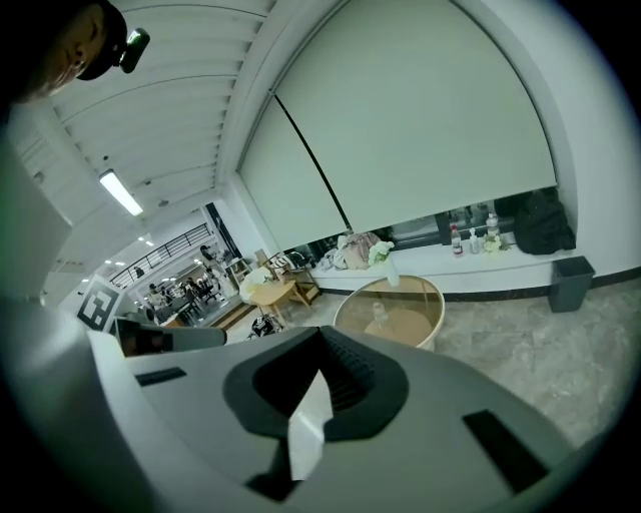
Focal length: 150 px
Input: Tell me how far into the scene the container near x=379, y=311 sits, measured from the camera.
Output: 67.0 cm
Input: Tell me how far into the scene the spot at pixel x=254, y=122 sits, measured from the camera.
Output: 158.6 cm
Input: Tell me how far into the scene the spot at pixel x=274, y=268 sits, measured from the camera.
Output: 206.5 cm
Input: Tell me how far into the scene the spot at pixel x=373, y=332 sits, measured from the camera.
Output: 91.3 cm
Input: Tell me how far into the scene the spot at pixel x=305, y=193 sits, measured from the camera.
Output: 173.2 cm
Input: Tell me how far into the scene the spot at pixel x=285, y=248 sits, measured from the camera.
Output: 278.8 cm
